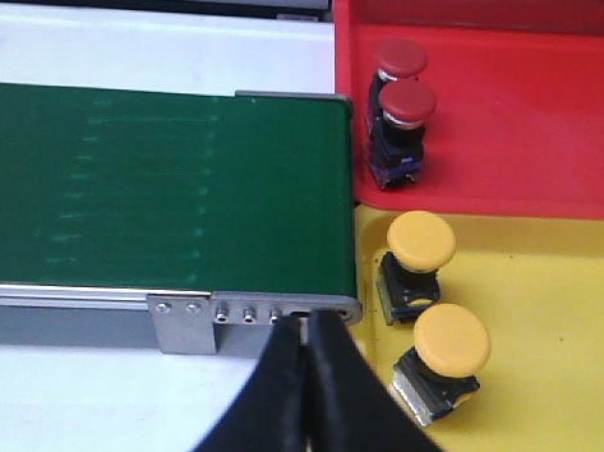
Seen from the camera, the red tray at [565, 104] lies at a depth of five hundred sixteen millimetres.
The depth of the yellow tray at [589, 333] is three hundred ninety-seven millimetres.
Between point [337, 393] and point [290, 286], the one that lies farther from the camera is point [290, 286].
The depth of point [568, 183] is four hundred sixty-six millimetres.
The red tray at [565, 104] lies at a distance from point [319, 21] of about two hundred twenty-eight millimetres.
The picture puts point [562, 379] at a depth of three hundred eighty-one millimetres.
